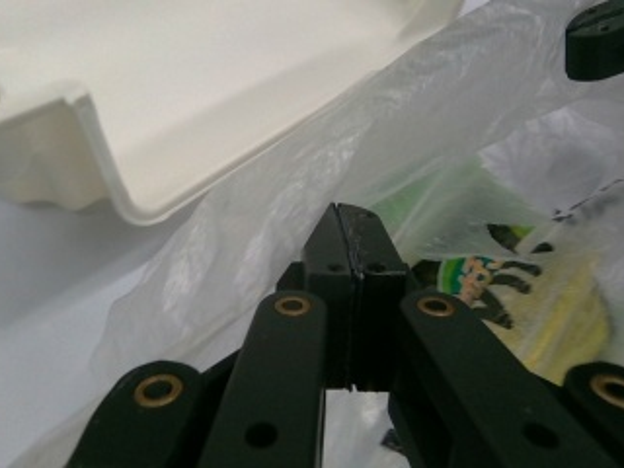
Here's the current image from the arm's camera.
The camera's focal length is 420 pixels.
- how far away is the point at (285, 305) from the point at (26, 254)
(in cm)
- About 13.8 cm
- In this image, which is closer: the point at (326, 275) or the point at (2, 338)?
- The point at (326, 275)
- Camera distance of the point at (26, 254) in cm?
- About 16.1 cm
- Determine whether the point at (344, 47) is positioned at a distance of less than 40 cm from the camera.
- Yes
- Next, the distance between the point at (2, 338) and the point at (344, 47). (in cm)
- About 23.5 cm
- Quick one: depth of the point at (285, 305) in cm?
- About 7.5 cm
- Let me know whether the point at (12, 195) is farther from the camera than 30 cm.
- No
- Work out how far the point at (53, 355) is from the camera's viewpoint. (in cm)
- About 15.1 cm
